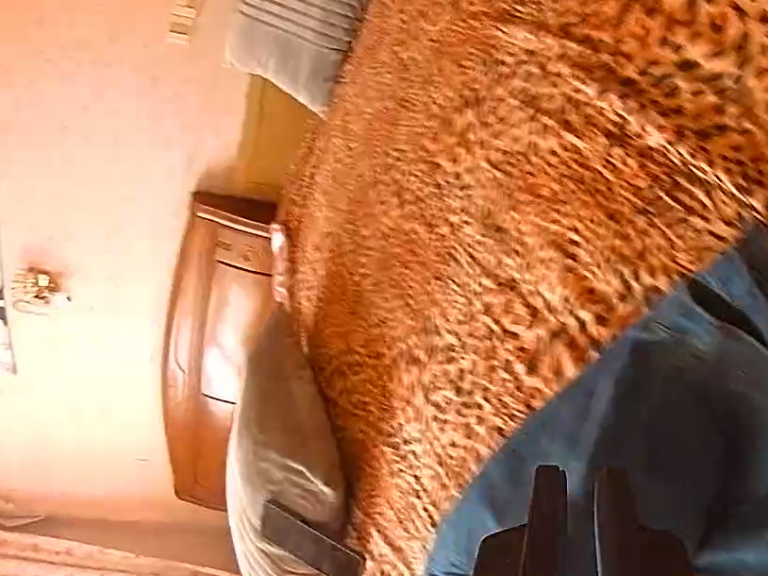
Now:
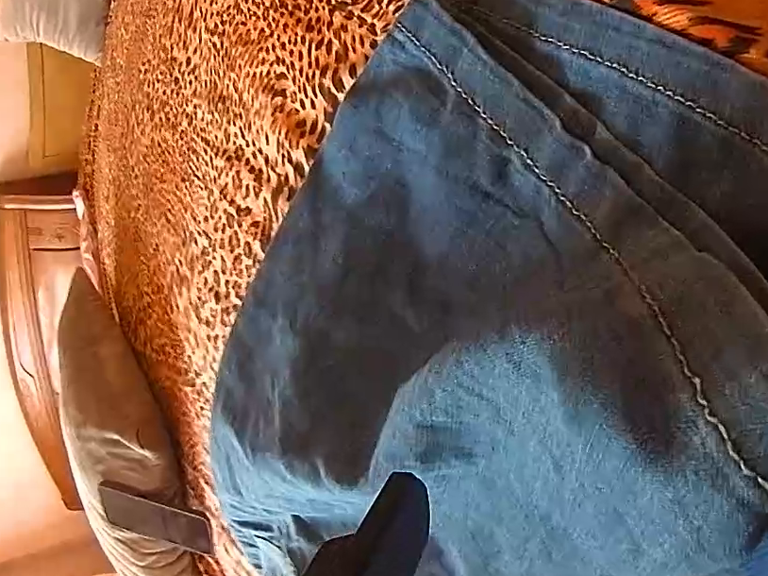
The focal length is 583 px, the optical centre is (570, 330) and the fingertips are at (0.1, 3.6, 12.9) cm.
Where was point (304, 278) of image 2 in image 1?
[590, 423]
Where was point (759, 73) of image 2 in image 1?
out of view
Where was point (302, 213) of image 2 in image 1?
[600, 376]
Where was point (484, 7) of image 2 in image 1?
out of view
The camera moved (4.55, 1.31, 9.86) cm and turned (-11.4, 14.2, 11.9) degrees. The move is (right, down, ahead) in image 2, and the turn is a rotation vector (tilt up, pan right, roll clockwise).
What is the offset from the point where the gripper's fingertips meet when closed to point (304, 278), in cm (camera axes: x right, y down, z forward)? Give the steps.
In image 1: (590, 423)
Lens distortion: too large to triangulate
Estimated depth ≈ 23.3 cm
Right of the camera ≈ -11.5 cm
Down from the camera ≈ -2.3 cm
From the fingertips = (right, down, depth) - fingertips = (-11.5, -2.3, 23.3) - (0.1, 3.6, 12.9) = (-11.6, -5.9, 10.4) cm
Between the fingers? no
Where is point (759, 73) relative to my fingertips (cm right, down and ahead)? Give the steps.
In image 1: out of view, so can't triangulate
Estimated depth ≈ 12.0 cm
Right of the camera ≈ 4.4 cm
Down from the camera ≈ -5.9 cm
From the fingertips = (right, down, depth) - fingertips = (4.4, -5.9, 12.0) - (0.1, 3.6, 12.9) = (4.3, -9.5, -0.9) cm
Between the fingers? no
